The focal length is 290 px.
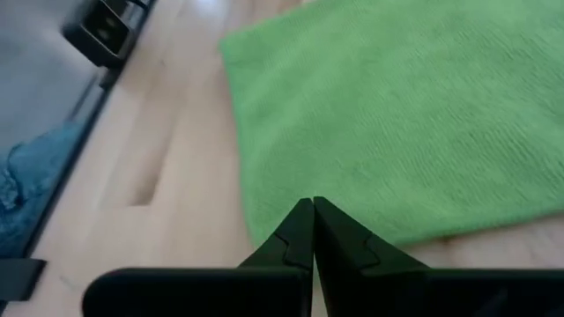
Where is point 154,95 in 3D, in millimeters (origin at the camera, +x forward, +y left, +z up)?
(247, 111, 56)

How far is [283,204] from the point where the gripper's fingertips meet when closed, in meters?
0.046

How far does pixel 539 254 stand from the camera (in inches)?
4.33

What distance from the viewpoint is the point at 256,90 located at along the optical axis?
0.203 m

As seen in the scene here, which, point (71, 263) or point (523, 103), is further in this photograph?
point (71, 263)

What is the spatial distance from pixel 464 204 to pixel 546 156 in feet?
0.127

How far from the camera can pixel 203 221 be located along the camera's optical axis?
6.62 inches

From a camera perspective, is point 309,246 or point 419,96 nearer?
point 309,246

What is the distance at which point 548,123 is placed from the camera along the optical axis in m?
0.127

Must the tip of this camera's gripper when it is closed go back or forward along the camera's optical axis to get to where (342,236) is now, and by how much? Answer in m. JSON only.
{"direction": "back", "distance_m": 0.036}

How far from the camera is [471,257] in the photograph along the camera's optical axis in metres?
0.117

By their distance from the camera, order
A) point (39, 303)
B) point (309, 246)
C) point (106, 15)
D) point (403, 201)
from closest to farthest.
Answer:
point (309, 246) < point (403, 201) < point (39, 303) < point (106, 15)

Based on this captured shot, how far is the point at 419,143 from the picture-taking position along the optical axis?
0.144 metres

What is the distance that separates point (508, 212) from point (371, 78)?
9.9 cm

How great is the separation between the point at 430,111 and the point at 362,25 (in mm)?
85

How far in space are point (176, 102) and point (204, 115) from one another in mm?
36

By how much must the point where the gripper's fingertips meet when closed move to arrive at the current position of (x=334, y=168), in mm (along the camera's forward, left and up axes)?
(44, -17, 14)

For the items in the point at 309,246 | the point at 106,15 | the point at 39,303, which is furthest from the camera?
the point at 106,15

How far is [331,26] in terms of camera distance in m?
0.208

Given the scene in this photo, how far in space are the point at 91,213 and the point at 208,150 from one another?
97 mm

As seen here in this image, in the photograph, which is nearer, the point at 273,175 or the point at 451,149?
the point at 451,149

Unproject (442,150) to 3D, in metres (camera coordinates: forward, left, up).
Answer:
(0.139, -0.078, 0.005)

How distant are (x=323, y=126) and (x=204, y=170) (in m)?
0.082

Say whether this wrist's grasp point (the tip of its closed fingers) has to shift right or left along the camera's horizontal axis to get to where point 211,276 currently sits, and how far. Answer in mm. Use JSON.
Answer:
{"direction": "left", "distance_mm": 19}

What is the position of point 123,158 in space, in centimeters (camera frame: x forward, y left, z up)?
(22.0, 12.3, 0.1)

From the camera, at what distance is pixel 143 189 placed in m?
0.196

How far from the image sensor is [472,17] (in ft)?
0.574
